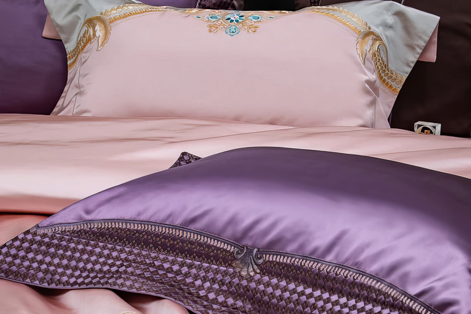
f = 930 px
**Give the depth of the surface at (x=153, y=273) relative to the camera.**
around 1.23 m

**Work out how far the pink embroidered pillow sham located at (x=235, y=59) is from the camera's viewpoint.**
around 1.78 m

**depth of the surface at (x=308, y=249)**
around 1.15 m

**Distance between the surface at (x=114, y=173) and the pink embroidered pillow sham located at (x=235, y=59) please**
around 0.45 m

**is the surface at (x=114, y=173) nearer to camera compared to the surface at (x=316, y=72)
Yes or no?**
yes

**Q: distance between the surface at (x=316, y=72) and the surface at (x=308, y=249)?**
around 0.68 m

